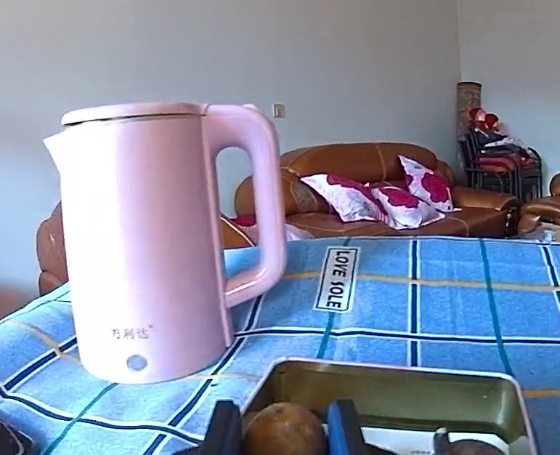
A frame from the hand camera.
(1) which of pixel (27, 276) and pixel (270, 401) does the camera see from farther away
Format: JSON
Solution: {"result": "pixel (27, 276)"}
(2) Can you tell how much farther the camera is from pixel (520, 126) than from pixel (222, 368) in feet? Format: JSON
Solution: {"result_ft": 11.7}
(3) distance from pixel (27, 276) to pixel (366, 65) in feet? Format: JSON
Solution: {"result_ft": 9.3}
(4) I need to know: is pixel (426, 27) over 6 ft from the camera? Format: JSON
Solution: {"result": true}
